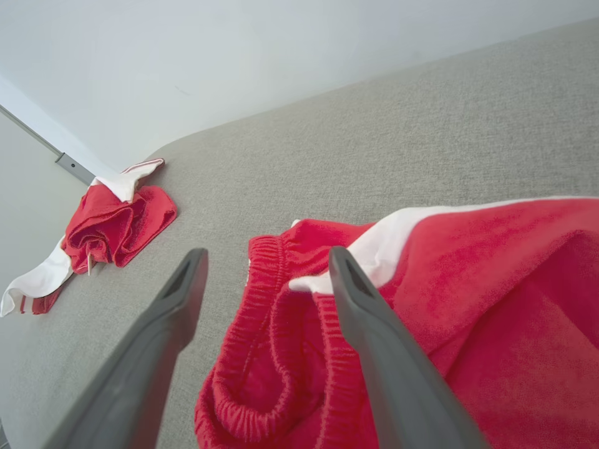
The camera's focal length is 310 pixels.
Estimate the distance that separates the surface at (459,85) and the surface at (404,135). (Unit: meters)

Straight line: 0.061 meters.

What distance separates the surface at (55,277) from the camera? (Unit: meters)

That's 0.385 meters.

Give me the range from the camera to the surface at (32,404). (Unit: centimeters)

The depth is 30.6 centimeters.

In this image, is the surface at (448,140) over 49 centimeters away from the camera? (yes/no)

No

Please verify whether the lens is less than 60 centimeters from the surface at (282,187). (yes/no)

Yes

